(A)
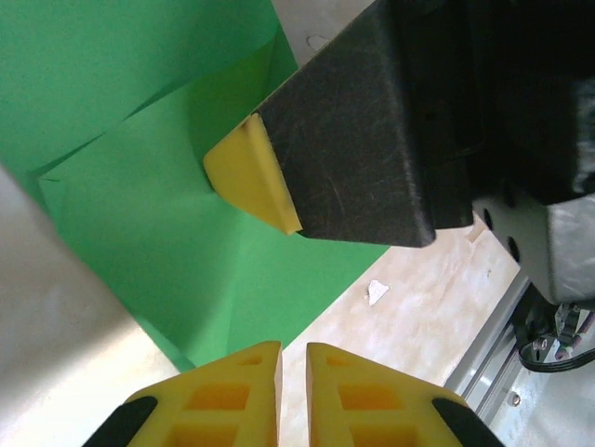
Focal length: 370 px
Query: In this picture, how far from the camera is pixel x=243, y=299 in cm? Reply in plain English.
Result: The camera is 13.6 cm from pixel x=243, y=299.
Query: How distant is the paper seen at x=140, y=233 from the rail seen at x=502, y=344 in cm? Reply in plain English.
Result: roughly 28.4 cm
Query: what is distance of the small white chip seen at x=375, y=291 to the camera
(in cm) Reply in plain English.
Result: I'd estimate 18.2 cm.
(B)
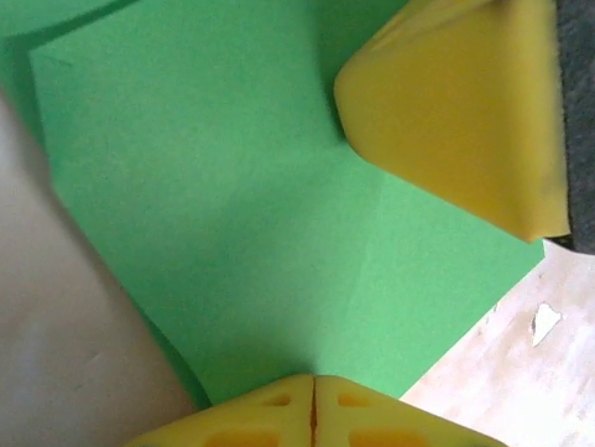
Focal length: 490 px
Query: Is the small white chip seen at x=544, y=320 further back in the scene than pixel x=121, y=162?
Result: Yes
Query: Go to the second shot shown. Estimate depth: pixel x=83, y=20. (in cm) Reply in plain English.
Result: About 6.2 cm.
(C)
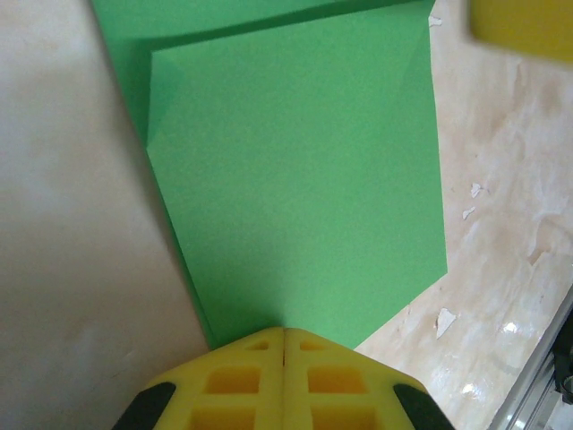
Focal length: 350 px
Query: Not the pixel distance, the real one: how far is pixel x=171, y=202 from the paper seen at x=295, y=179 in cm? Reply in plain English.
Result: 3.2 cm or so.
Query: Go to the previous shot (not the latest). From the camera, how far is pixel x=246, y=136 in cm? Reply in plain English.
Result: Depth: 7.7 cm.
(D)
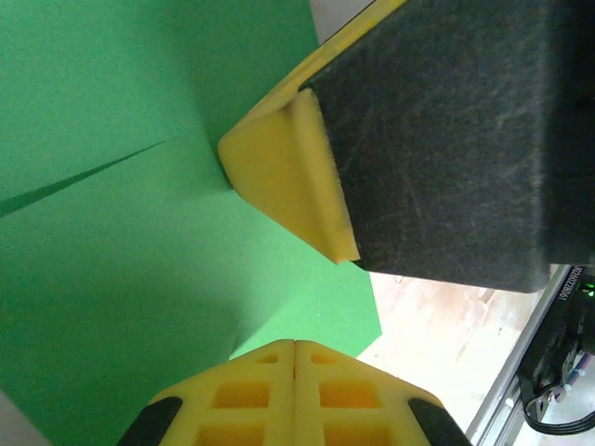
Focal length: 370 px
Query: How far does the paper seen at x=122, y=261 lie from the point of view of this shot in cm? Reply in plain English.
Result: It's about 7.8 cm away.
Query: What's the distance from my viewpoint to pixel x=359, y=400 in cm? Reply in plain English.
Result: It's roughly 7.3 cm from the lens.
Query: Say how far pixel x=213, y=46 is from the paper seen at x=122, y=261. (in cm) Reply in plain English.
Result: 5.3 cm or so.
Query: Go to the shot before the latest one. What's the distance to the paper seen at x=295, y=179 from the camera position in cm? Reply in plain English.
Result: That's 8.8 cm.
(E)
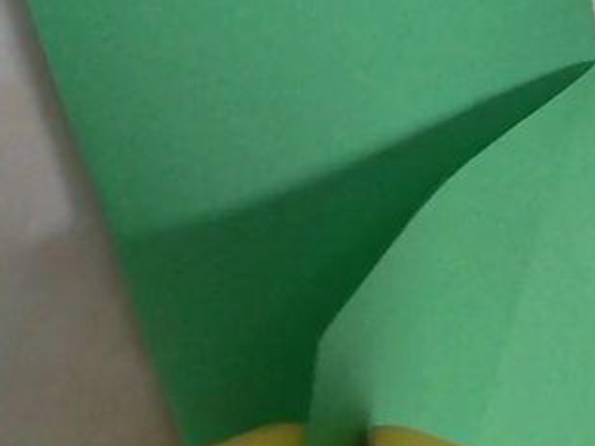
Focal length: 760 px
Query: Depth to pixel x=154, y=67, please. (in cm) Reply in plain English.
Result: It's roughly 9.2 cm from the lens.
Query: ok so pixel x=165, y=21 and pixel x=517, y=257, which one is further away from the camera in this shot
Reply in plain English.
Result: Pixel x=517, y=257 is the farther one.
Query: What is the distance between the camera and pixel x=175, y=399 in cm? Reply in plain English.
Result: Depth: 9.9 cm.
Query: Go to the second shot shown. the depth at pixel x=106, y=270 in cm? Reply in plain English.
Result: Approximately 6.9 cm.
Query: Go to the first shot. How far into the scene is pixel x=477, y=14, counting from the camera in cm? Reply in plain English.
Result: I'd say 7.3 cm.
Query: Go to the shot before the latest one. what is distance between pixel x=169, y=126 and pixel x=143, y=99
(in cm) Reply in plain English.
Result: Roughly 0.7 cm in a straight line.
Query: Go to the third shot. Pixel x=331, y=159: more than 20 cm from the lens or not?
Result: No
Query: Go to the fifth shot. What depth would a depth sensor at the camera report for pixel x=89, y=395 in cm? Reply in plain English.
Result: Maybe 9.4 cm.
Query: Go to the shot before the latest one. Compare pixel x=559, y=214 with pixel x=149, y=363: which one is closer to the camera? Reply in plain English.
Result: Pixel x=559, y=214 is nearer.
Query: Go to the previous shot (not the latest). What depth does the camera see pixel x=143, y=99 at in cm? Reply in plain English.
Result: About 7.6 cm from the camera.
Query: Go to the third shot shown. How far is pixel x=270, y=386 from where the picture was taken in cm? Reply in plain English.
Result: Its depth is about 6.4 cm.
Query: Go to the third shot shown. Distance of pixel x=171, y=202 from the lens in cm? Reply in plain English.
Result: Somewhere near 7.0 cm.
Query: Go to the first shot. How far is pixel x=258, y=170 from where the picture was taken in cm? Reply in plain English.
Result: The camera is 9.4 cm from pixel x=258, y=170.
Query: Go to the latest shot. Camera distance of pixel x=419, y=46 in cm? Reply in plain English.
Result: Approximately 11.4 cm.
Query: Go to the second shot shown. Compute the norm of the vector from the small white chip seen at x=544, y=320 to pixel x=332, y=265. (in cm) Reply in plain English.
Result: Close to 8.9 cm.
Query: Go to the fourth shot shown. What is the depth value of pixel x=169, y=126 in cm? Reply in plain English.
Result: Close to 8.1 cm.
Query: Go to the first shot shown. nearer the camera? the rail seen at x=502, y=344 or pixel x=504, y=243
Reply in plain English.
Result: Should be pixel x=504, y=243.
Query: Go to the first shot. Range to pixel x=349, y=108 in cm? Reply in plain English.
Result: Close to 8.1 cm.
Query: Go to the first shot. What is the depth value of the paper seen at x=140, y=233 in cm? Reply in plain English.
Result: Its depth is about 11.1 cm.
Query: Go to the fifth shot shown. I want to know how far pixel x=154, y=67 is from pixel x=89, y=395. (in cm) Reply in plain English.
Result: Best guess: 4.1 cm.
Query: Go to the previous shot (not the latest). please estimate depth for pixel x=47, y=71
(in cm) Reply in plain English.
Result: About 6.5 cm from the camera.
